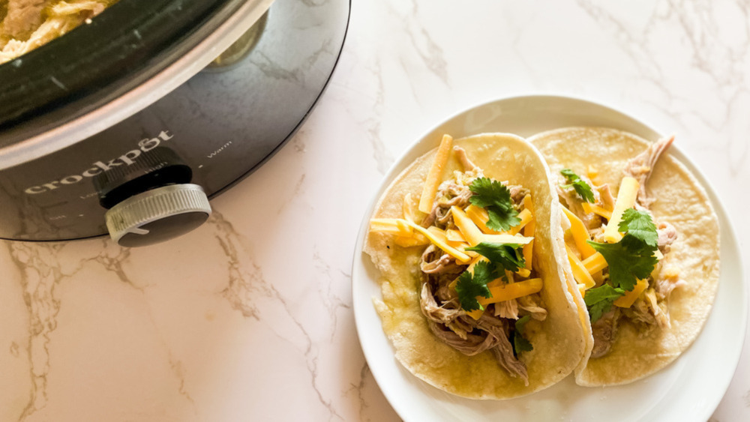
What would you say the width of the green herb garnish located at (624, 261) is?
Approx. 3.8 centimetres
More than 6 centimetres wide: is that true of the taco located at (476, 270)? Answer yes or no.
Yes
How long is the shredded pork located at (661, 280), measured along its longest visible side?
Approx. 12.4 centimetres
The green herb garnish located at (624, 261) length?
Approx. 6.6 centimetres
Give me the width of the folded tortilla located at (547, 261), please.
Approx. 10.7 centimetres
